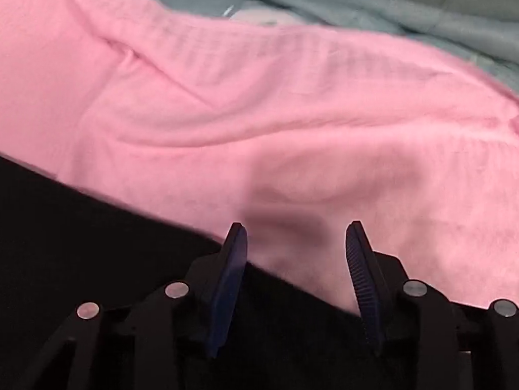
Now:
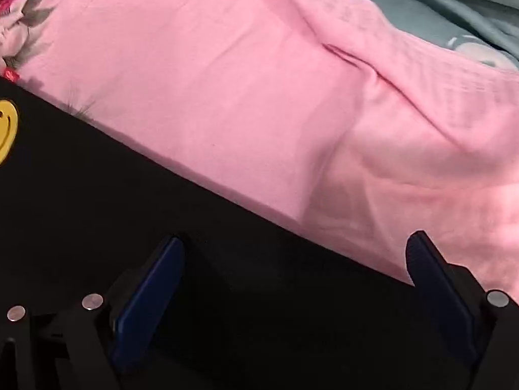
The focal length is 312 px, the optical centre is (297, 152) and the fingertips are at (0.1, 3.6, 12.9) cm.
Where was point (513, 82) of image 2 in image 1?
[290, 34]
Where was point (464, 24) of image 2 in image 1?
out of view
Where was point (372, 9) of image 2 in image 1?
out of view
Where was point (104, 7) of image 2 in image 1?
out of view
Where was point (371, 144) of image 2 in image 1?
[107, 112]
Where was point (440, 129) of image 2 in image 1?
[190, 91]
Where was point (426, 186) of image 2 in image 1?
[161, 144]
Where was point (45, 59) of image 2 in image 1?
out of view
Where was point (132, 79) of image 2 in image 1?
out of view
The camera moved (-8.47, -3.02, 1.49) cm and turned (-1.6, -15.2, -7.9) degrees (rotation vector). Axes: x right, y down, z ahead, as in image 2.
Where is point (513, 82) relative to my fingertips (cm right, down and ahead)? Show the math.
Same point in image 1: (290, 34)
Lens distortion: too large to triangulate
Depth ≈ 16.0 cm
Right of the camera ≈ 13.7 cm
Down from the camera ≈ -4.5 cm
From the fingertips = (right, down, depth) - fingertips = (13.7, -4.5, 16.0) - (0.1, 3.6, 12.9) = (13.6, -8.1, 3.1) cm
Between the fingers? no
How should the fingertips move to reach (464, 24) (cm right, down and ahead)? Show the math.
Same point in image 1: out of view, so can't triangulate
Depth ≈ 18.8 cm
Right of the camera ≈ 12.1 cm
Down from the camera ≈ -9.3 cm
From the fingertips = (right, down, depth) - fingertips = (12.1, -9.3, 18.8) - (0.1, 3.6, 12.9) = (12.0, -12.9, 5.9) cm
Between the fingers? no
